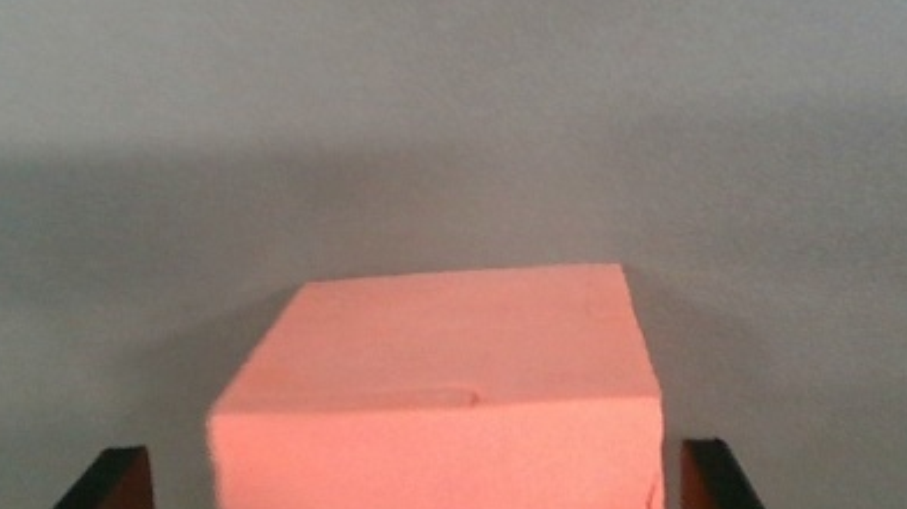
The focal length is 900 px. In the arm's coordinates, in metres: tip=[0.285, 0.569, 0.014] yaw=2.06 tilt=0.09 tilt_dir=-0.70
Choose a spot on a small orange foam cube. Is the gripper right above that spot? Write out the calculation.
Small orange foam cube: at (440, 463)
Going straight down, the gripper lands at: (421, 454)
Offset right in the image ~ 0.008 m
Offset up in the image ~ 0.022 m
Image right, in the arm's axes = (cos(yaw), sin(yaw)) = (cos(2.06), sin(2.06)) = (-0.470, 0.883)
Image up, in the arm's axes = (-sin(yaw), cos(yaw)) = (-0.883, -0.470)
Move = offset right * image right + offset up * image up = 0.008 * (-0.470, 0.883) + 0.022 * (-0.883, -0.470) = (-0.023, -0.003) m
Target = tip + move = (0.285, 0.569) + (-0.023, -0.003) = (0.262, 0.566) m
Distance to move = sqrt((-0.023)**2 + (-0.003)**2) = 0.023 m
Lined up (within 0.02 m)? 0.023 >= 0.02, so no
